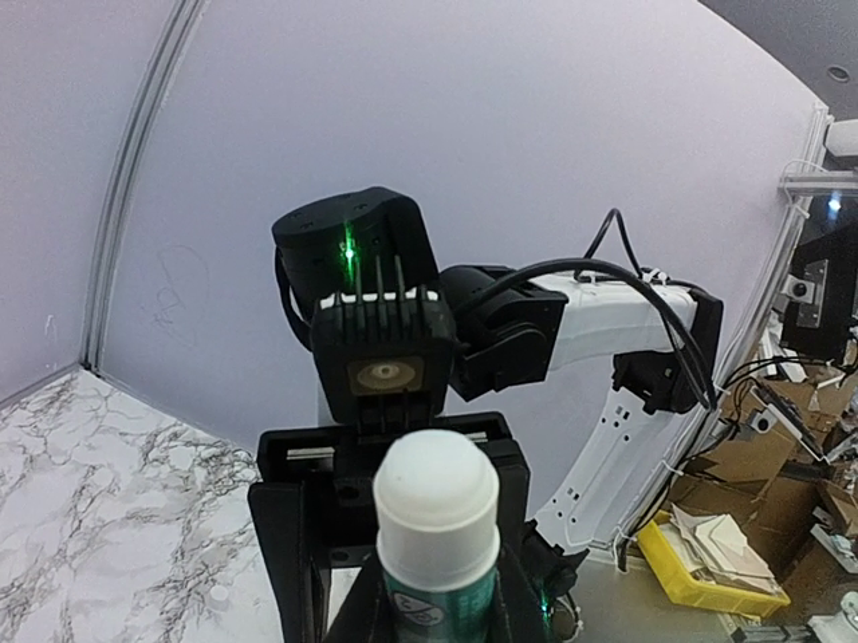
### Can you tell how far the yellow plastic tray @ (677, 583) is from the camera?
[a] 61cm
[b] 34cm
[a]

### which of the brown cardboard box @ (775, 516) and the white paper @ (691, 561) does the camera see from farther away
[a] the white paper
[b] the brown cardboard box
[b]

